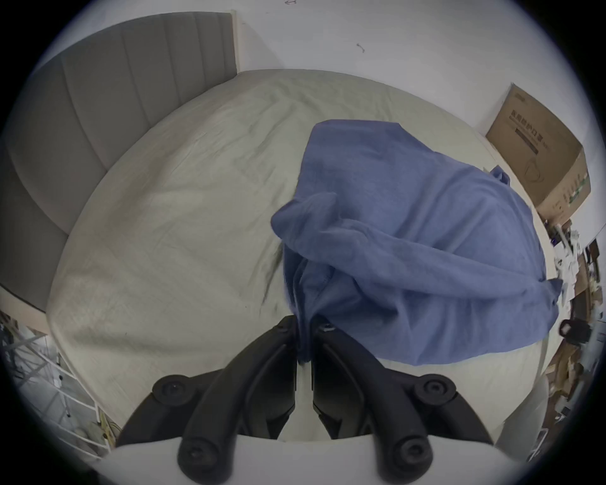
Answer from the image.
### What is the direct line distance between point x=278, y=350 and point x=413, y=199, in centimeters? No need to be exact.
20 centimeters

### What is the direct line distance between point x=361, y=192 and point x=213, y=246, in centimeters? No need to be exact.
15 centimeters

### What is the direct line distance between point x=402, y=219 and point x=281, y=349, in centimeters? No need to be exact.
16 centimeters

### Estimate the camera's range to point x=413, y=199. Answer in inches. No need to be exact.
7 inches

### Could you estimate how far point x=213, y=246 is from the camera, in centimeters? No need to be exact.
14 centimeters

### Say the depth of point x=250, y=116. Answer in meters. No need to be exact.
0.26 meters

